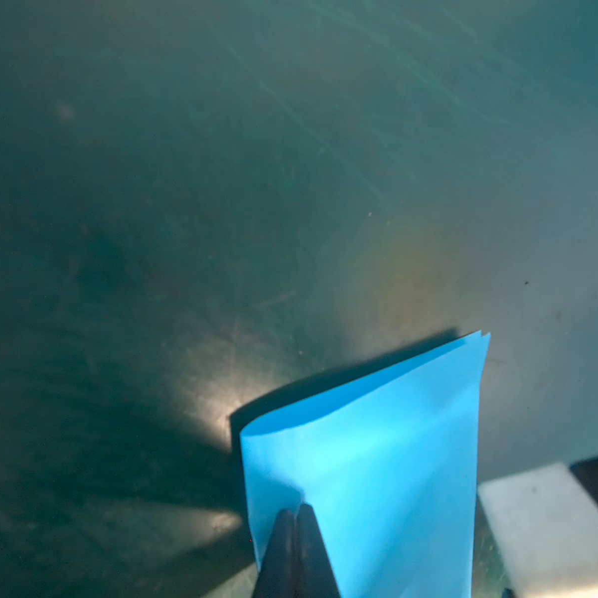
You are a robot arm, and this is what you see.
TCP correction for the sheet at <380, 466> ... Right 1 in, up 0 in
